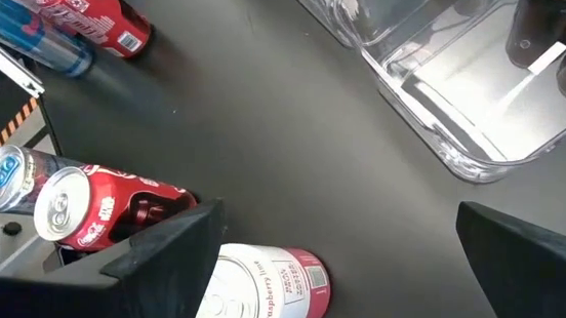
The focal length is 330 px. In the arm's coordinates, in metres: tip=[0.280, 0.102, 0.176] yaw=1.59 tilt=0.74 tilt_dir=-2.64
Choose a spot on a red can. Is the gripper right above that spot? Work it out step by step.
Red can: pixel (100, 203)
Spot straight below the gripper: (408, 233)
Offset right in the picture ≈ -0.202 m
Offset up in the picture ≈ 0.018 m
Picture right, in the arm's axes = (cos(yaw), sin(yaw)) = (cos(1.59), sin(1.59)) = (-0.019, 1.000)
Picture up, in the arm's axes = (-sin(yaw), cos(yaw)) = (-1.000, -0.019)
Move = offset right × picture right + offset up × picture up = -0.202 × (-0.019, 1.000) + 0.018 × (-1.000, -0.019) = (-0.014, -0.202) m
Goal = tip + move = (0.280, 0.102) + (-0.014, -0.202) = (0.266, -0.100) m
Distance to move = √((-0.014)² + (-0.202)²) = 0.202 m
Lined up (within 0.02 m)? 0.202 ≥ 0.02, so no
